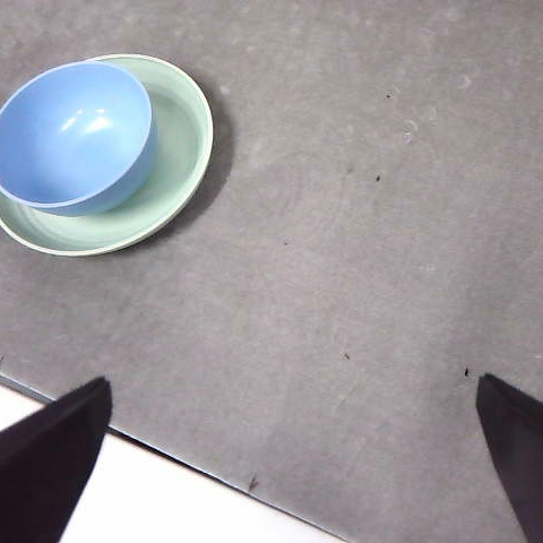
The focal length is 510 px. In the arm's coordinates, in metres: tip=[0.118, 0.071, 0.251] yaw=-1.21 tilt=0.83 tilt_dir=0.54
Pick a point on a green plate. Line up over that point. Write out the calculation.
Green plate: pixel (180, 106)
Going straight down, the gripper lands at: (362, 466)
Gap right in the image ≈ -0.143 m
Gap up in the image ≈ 0.297 m
Image right, in the arm's axes = (cos(yaw), sin(yaw)) = (cos(-1.21), sin(-1.21)) = (0.353, -0.936)
Image up, in the arm's axes = (-sin(yaw), cos(yaw)) = (0.936, 0.353)
Move = gap right × image right + gap up × image up = -0.143 × (0.353, -0.936) + 0.297 × (0.936, 0.353) = (0.228, 0.239) m
Target = tip + move = (0.118, 0.071) + (0.228, 0.239) = (0.346, 0.310) m
Length of the move = √(0.228² + 0.239²) = 0.330 m
Lined up before moving (within 0.02 m)? 0.330 ≥ 0.02, so no
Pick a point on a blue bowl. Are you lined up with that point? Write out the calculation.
Blue bowl: pixel (72, 140)
Going straight down, the gripper lands at: (362, 466)
Gap right in the image ≈ -0.237 m
Gap up in the image ≈ 0.267 m
Image right, in the arm's axes = (cos(yaw), sin(yaw)) = (cos(-1.21), sin(-1.21)) = (0.353, -0.936)
Image up, in the arm's axes = (-sin(yaw), cos(yaw)) = (0.936, 0.353)
Move = gap right × image right + gap up × image up = -0.237 × (0.353, -0.936) + 0.267 × (0.936, 0.353) = (0.166, 0.316) m
Target = tip + move = (0.118, 0.071) + (0.166, 0.316) = (0.284, 0.387) m
Length of the move = √(0.166² + 0.316²) = 0.357 m
Lined up (within 0.02 m)? 0.357 ≥ 0.02, so no
